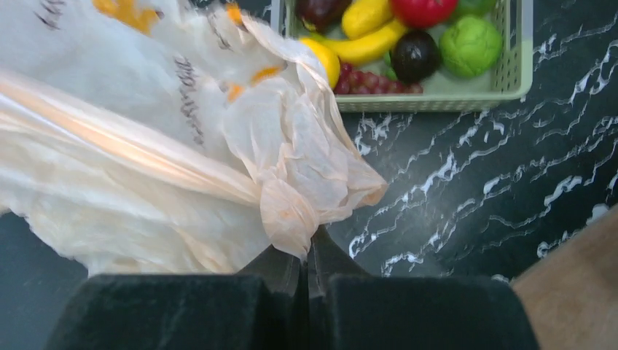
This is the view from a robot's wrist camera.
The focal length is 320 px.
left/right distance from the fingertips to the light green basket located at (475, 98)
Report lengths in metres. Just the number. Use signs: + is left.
-0.187

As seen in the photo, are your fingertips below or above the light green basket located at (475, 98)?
below

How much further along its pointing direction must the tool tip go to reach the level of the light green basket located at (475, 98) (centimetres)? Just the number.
20.5

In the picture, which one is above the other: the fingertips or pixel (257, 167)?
pixel (257, 167)

